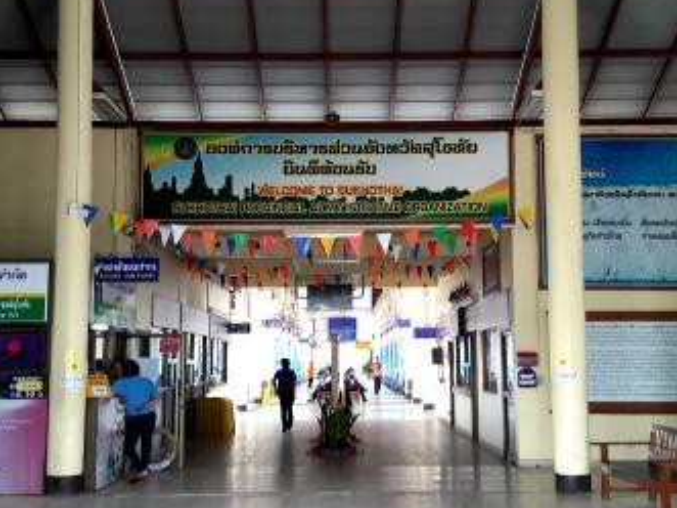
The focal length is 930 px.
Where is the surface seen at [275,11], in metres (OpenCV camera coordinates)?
(-0.78, -2.98, 11.47)

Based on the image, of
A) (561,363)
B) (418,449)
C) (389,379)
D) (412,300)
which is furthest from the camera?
(389,379)

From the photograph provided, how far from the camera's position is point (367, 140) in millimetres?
11441

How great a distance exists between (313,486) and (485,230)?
381 centimetres

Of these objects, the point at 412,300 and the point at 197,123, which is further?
the point at 412,300

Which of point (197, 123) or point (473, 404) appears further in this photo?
point (473, 404)

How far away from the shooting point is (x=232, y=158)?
11418 millimetres

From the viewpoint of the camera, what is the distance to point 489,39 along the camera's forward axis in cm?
1178

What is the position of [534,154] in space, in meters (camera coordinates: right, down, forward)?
(2.45, -1.24, 11.62)

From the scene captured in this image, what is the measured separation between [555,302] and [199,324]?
9.21m

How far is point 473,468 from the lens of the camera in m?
11.4

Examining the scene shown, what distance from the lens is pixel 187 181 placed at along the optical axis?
11.4m

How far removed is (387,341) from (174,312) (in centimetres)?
2624

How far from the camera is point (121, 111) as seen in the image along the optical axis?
12.2m

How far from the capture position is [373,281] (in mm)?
20557

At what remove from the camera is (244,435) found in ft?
52.8

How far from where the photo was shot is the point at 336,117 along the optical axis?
12.7 m

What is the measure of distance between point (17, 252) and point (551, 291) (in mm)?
6423

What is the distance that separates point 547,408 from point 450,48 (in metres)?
4.70

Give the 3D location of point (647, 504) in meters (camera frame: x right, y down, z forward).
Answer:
(2.85, 2.31, 8.60)

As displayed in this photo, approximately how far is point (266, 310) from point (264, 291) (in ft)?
3.92

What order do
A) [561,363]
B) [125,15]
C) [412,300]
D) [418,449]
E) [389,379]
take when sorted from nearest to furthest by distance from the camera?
[561,363] < [125,15] < [418,449] < [412,300] < [389,379]
